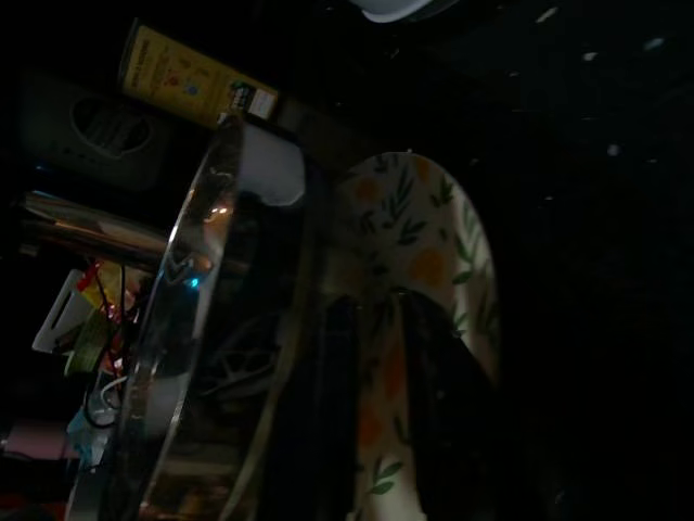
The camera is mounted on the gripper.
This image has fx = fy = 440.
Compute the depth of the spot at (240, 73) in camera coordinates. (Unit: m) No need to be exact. 0.43 m
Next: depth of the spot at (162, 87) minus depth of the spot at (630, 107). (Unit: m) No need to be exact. 0.31 m
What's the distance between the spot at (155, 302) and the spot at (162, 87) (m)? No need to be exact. 0.26 m
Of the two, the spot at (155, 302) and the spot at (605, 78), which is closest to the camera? The spot at (605, 78)
